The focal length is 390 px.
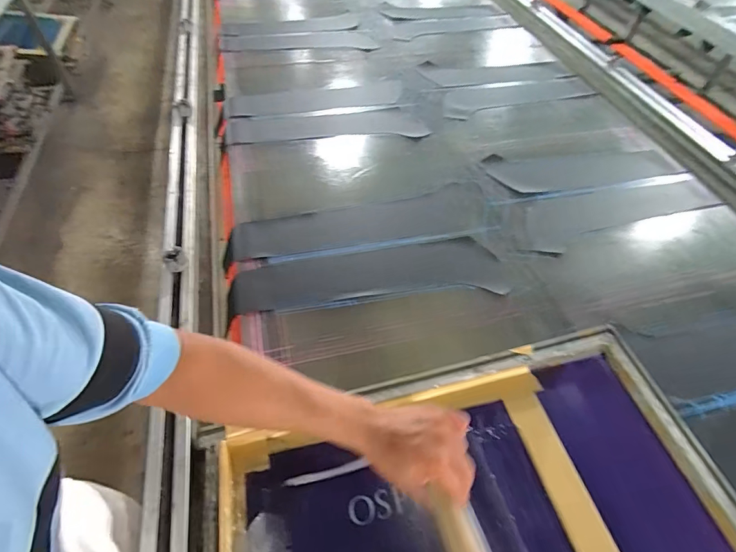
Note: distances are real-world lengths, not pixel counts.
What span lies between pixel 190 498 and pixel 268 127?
2.799 ft

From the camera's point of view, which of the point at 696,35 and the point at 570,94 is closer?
the point at 570,94

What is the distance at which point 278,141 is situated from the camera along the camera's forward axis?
0.999m

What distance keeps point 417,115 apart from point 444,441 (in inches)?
36.74

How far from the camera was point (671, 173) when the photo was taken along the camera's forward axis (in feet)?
3.198

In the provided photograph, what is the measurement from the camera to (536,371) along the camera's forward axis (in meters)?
0.588

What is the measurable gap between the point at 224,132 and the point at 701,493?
115.7 centimetres

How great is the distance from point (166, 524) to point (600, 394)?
0.596 metres

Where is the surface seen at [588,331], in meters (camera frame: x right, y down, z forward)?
(0.334, 0.083, 0.594)

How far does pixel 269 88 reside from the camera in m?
1.178

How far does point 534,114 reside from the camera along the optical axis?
3.767 ft

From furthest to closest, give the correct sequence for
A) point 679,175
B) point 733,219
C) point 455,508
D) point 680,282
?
point 679,175, point 733,219, point 680,282, point 455,508

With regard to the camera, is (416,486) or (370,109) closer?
(416,486)

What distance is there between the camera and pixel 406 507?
0.486 metres

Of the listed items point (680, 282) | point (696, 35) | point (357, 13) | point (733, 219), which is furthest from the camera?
point (696, 35)

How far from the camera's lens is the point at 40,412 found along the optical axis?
0.856 feet

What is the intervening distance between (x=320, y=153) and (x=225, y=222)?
296 millimetres

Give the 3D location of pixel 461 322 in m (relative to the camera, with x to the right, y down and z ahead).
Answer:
(0.167, 0.082, 0.703)

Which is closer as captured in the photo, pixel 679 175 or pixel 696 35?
pixel 679 175

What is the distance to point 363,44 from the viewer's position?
1403mm

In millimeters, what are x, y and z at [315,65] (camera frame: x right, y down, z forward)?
(-172, -690, 1290)

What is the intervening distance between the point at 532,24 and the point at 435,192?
1122 millimetres

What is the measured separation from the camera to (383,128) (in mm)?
1052
